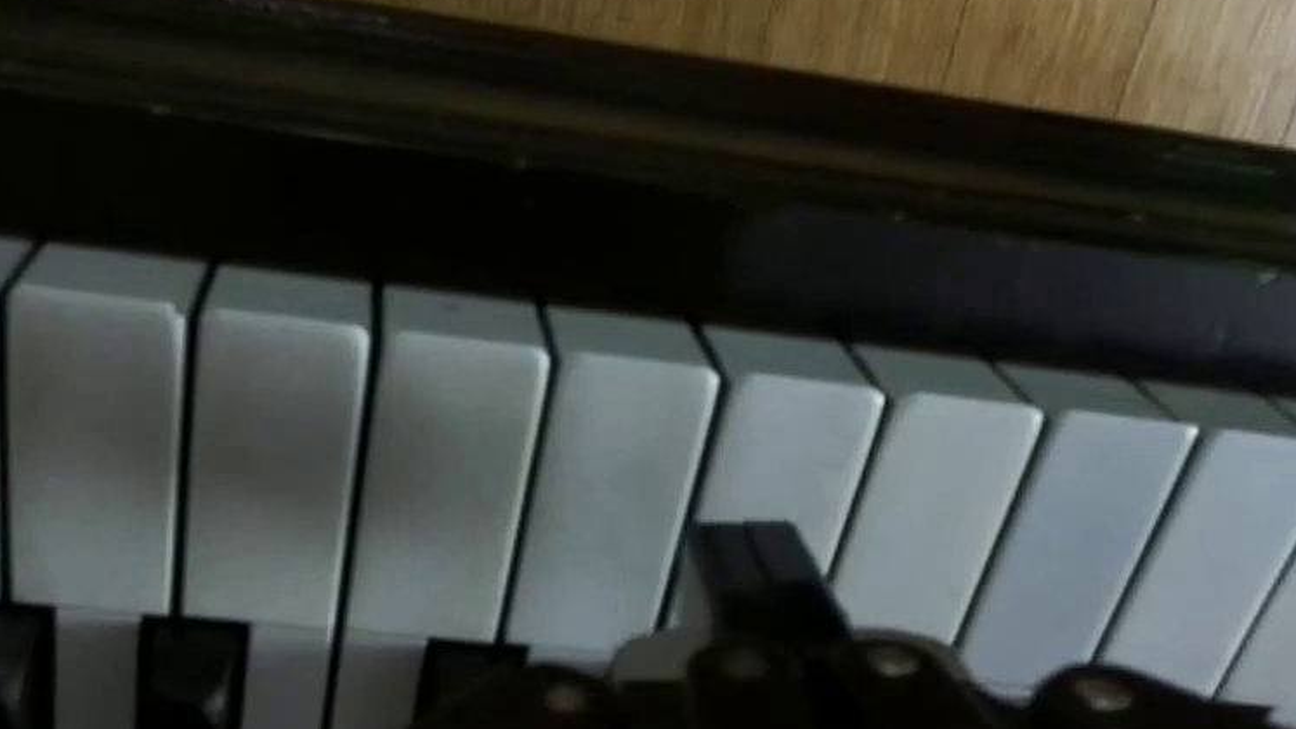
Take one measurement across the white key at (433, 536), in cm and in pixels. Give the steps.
Actual size ~ 2.2 cm
Endpoints: (355, 526), (514, 547)
Size in the image = sqrt((514 - 355)**2 + (547 - 526)**2) = 160 px
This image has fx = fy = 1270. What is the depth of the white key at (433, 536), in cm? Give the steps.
Distance = focal length * actual size / size in the image = 1270 * 2.2 / 160 = 17.5 cm
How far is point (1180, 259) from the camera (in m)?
0.19
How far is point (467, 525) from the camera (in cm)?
17.7
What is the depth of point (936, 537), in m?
0.18
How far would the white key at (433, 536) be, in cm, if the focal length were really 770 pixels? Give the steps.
Distance = focal length * actual size / size in the image = 770 * 2.2 / 160 = 10.6 cm
